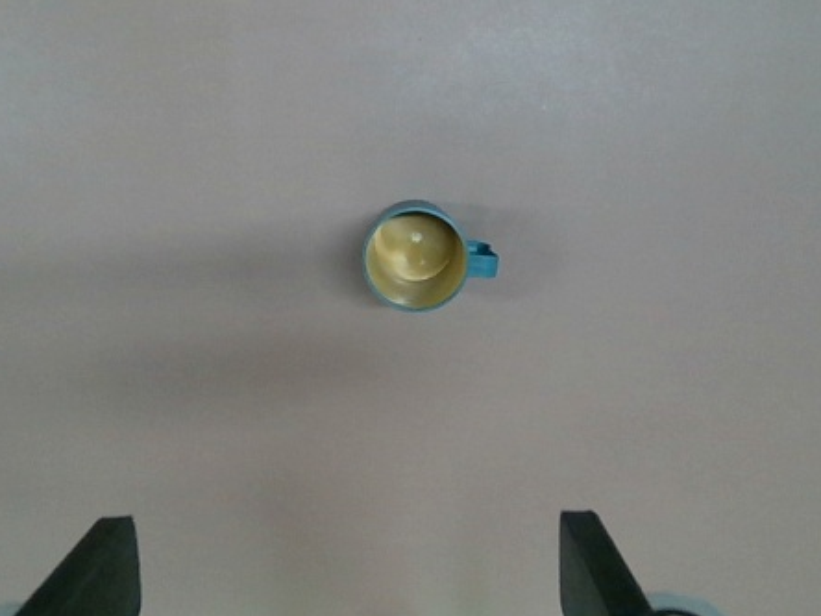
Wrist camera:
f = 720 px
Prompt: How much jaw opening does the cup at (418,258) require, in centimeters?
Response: About 9.2 centimeters

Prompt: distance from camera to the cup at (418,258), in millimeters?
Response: About 641 millimeters

